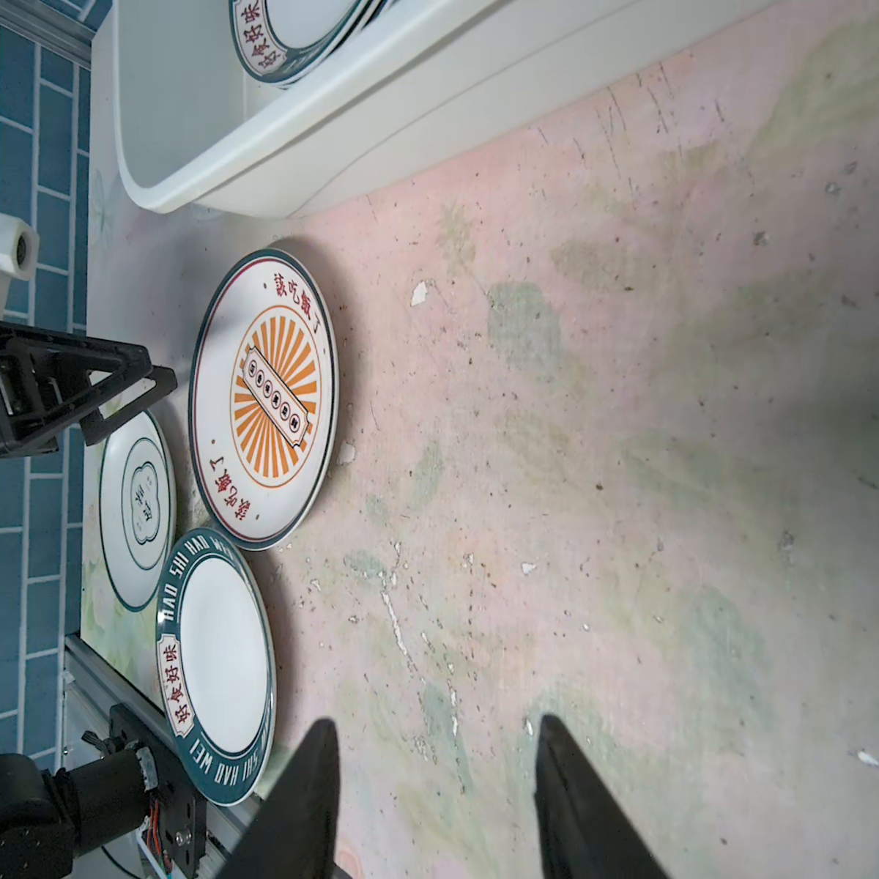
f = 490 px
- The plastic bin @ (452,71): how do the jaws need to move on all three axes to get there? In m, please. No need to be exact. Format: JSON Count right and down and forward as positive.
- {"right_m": 0.01, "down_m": -0.12, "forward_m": 0.14}
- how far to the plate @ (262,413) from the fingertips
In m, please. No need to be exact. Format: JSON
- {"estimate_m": 0.28}
